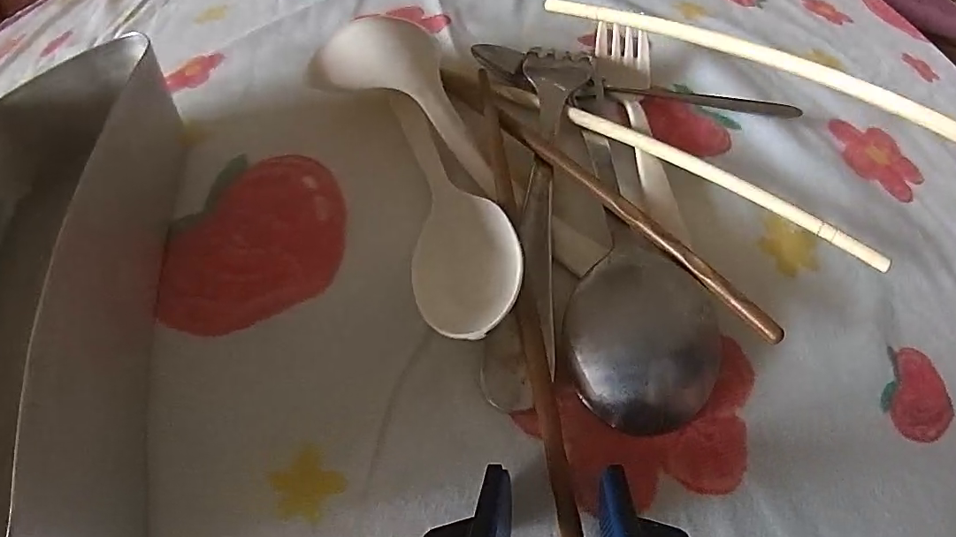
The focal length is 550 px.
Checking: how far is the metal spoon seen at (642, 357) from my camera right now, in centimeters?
Approximately 14.0 centimeters.
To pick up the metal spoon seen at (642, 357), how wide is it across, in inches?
Approximately 1.8 inches.
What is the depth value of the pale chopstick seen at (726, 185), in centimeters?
Approximately 17.6 centimeters.
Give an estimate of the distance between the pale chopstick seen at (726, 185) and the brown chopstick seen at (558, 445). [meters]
Approximately 0.107 meters.
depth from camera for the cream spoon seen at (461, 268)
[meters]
Approximately 0.149 meters.
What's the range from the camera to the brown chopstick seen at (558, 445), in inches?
Approximately 5.3 inches.
